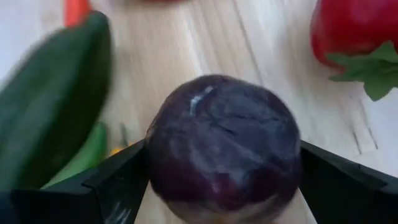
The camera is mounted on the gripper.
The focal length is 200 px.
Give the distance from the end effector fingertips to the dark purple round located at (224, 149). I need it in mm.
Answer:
41 millimeters
